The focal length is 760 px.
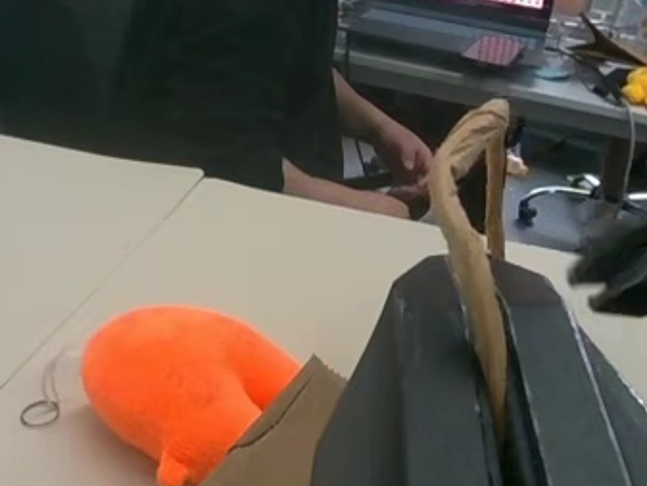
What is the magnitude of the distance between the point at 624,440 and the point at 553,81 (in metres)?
1.092

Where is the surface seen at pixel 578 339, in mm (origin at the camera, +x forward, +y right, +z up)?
(70, 24, -9)

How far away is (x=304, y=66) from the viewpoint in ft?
2.880

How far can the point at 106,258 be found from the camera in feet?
1.774

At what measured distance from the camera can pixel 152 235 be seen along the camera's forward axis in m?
0.577

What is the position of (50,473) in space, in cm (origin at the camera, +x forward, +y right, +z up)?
(35.5, -12.4, -10.5)

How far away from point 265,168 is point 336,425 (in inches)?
31.02

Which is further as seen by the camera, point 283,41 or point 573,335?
point 283,41

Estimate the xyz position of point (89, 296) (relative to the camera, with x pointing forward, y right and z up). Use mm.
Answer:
(493, -149, -34)

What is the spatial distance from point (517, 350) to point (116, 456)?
0.334m

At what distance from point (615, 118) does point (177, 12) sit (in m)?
0.586

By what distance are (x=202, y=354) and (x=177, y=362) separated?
1.3 cm

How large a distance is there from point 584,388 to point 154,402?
0.302 meters

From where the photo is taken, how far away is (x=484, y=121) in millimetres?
96

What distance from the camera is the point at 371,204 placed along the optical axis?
921 millimetres

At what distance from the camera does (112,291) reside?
1.648 ft

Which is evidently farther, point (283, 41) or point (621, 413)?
point (283, 41)

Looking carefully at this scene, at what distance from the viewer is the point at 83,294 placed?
49.4 cm

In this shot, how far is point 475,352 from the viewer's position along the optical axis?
6.8 centimetres

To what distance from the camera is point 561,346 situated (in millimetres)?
69
